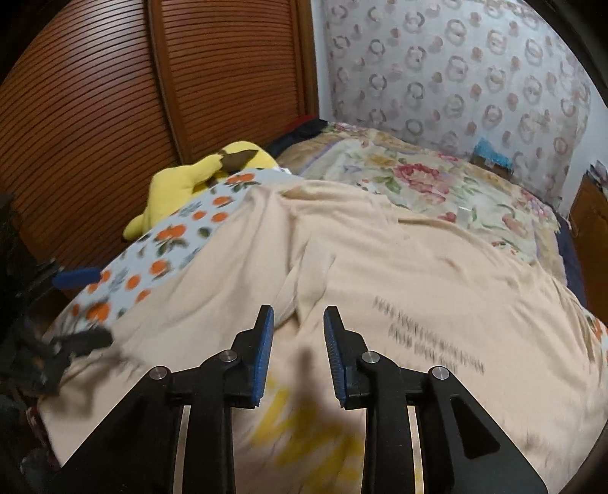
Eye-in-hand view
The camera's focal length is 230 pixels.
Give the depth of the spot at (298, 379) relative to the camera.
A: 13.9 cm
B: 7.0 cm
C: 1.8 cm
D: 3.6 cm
A
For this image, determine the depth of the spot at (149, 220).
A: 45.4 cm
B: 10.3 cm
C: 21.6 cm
A
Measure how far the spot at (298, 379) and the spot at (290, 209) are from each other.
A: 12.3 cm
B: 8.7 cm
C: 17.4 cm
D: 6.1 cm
C
